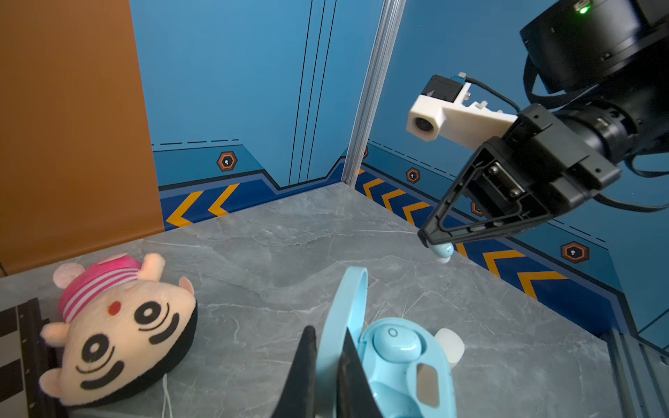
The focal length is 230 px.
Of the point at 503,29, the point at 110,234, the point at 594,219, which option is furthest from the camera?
the point at 503,29

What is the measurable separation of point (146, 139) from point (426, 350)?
48.1 cm

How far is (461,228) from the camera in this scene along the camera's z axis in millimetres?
180

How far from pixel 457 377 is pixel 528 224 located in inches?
11.35

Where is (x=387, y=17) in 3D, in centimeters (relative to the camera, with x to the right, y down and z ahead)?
(17.0, -48.6, 64.8)

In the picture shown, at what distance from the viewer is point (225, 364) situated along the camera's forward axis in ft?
0.96

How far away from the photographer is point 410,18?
64.0 cm

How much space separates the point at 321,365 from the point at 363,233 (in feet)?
1.76

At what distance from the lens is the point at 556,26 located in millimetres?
171

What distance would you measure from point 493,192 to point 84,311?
15.29 inches

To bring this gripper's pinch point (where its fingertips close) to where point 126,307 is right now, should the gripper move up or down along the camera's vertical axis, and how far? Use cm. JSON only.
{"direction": "down", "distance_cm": 4.4}

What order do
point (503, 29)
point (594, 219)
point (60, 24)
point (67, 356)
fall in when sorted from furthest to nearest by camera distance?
point (503, 29) → point (594, 219) → point (60, 24) → point (67, 356)

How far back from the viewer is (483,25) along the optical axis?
1.779ft

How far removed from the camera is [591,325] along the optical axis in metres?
0.52

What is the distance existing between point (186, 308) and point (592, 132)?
390 mm

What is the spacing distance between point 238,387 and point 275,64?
1.752 ft

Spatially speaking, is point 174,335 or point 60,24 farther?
point 60,24

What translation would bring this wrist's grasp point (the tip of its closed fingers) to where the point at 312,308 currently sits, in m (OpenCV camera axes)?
(-0.022, 0.108, 0.292)

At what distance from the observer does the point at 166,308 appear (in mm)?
247

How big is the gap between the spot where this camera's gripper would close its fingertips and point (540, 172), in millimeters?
178

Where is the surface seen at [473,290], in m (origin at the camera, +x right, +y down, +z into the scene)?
(0.318, 0.172, 0.503)

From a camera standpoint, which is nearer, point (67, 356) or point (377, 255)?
point (67, 356)

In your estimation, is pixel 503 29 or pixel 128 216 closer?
pixel 128 216

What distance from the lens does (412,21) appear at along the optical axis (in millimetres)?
640

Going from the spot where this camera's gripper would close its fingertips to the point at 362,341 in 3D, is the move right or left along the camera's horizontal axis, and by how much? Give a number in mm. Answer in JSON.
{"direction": "right", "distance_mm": 18}

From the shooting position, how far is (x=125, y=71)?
1.118ft

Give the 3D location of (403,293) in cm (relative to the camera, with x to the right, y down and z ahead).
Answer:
(15.0, 16.1, 45.3)
